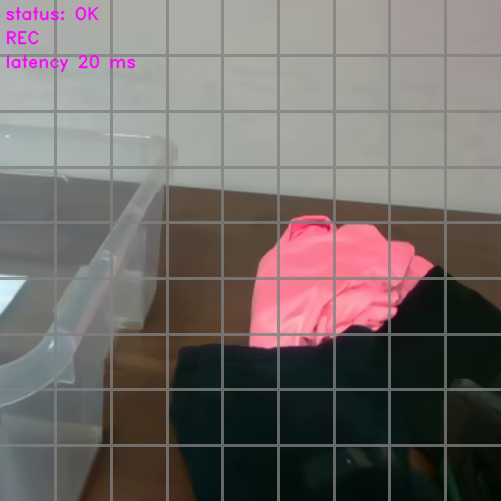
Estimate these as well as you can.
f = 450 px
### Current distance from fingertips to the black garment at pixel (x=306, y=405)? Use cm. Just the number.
17.2

